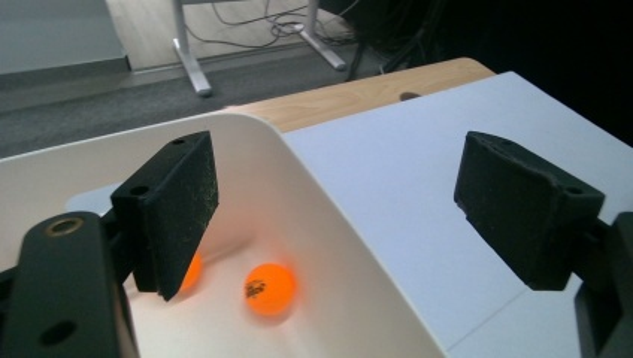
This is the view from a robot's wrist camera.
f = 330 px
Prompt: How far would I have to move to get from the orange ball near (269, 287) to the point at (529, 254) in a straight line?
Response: It comes to 8.4 in.

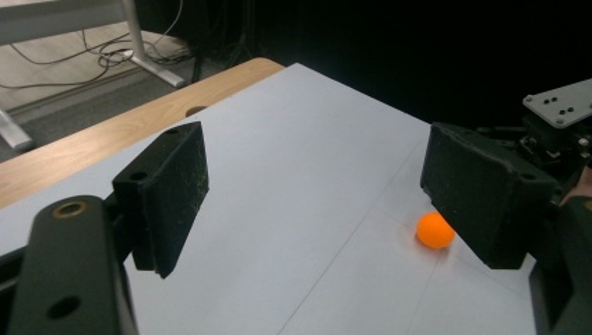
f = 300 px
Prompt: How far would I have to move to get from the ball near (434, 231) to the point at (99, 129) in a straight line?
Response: It comes to 19.0 in.

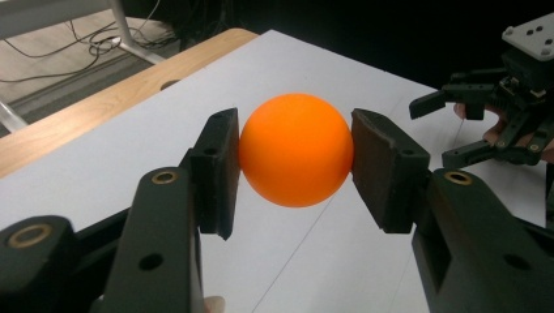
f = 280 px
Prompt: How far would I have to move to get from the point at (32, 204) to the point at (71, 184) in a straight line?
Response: It comes to 1.4 in.

